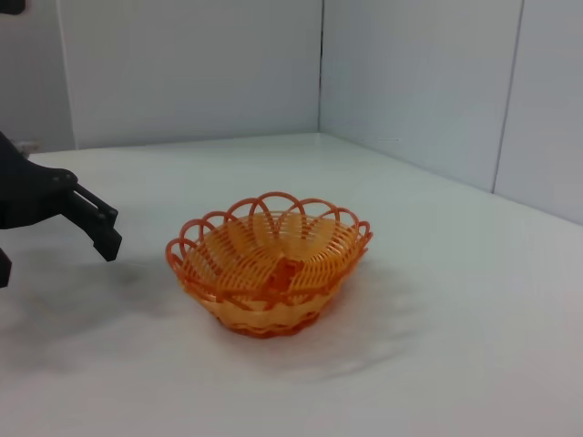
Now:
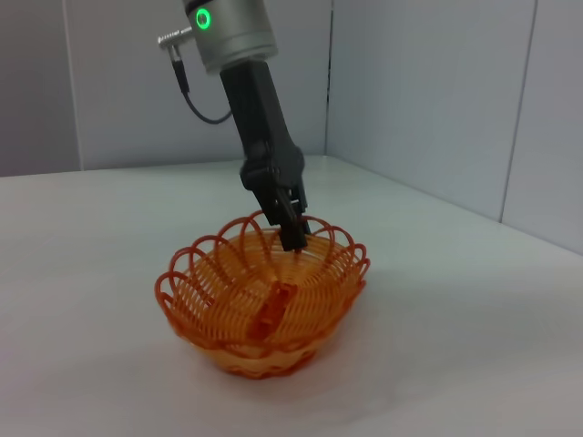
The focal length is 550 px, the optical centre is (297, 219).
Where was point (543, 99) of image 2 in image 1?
[534, 71]
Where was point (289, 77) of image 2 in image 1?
[282, 55]
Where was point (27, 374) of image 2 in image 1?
[38, 338]
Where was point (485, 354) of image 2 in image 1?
[478, 314]
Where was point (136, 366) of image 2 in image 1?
[143, 329]
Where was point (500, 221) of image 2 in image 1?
[492, 192]
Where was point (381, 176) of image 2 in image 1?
[374, 152]
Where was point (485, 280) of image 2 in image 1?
[478, 248]
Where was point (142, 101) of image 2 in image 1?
[136, 79]
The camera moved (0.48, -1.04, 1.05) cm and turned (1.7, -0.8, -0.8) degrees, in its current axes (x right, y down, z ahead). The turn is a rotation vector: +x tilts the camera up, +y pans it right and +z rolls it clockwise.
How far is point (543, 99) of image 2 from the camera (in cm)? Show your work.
Same point in image 1: (534, 71)
Lens distortion: small
Corrected for the turn = (534, 71) rotated by (-1.7, 0.8, 0.8) degrees = (543, 91)
Disparity in y = 91 - 99 = -8 px, too small to triangulate
Depth ≈ 55.3 cm
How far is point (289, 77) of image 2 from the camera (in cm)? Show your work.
Same point in image 1: (282, 55)
Lens distortion: small
Corrected for the turn = (282, 55) rotated by (-1.7, 0.8, 0.8) degrees = (292, 73)
Disparity in y = 73 - 77 = -4 px, too small to triangulate
Depth ≈ 89.0 cm
